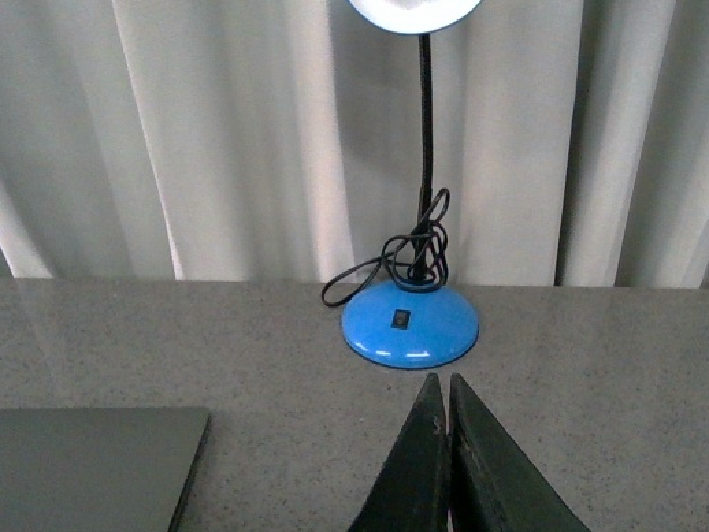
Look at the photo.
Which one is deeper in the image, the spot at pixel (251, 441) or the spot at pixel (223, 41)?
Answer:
The spot at pixel (223, 41)
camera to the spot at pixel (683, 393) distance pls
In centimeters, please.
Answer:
46.3 centimeters
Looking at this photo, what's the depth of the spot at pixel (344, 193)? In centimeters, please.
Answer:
56.7 centimeters
